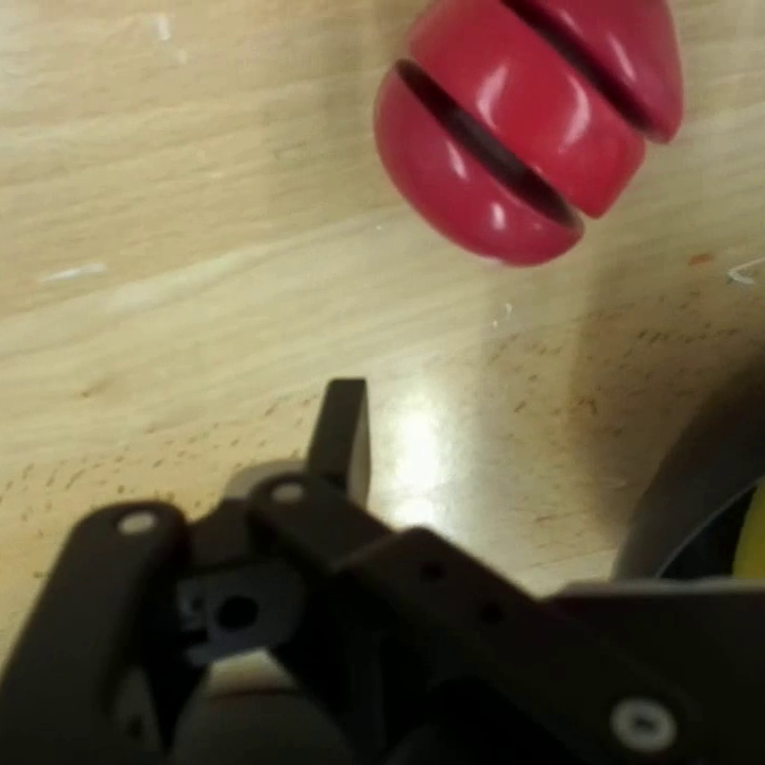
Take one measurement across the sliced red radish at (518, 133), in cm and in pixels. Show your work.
True size ≈ 5.7 cm
Edges: (374, 133), (676, 133)
Size in pixels = 676 - 374 = 302 px
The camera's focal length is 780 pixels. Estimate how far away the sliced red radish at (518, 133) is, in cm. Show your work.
Distance from the camera = focal length × true size / size in pixels = 780 × 5.7 / 302 = 14.7 cm
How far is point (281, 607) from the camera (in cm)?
10.8
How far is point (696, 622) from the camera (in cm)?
8.8
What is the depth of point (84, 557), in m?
0.10
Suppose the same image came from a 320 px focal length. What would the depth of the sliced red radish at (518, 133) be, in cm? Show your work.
Distance from the camera = focal length × true size / size in pixels = 320 × 5.7 / 302 = 6.0 cm
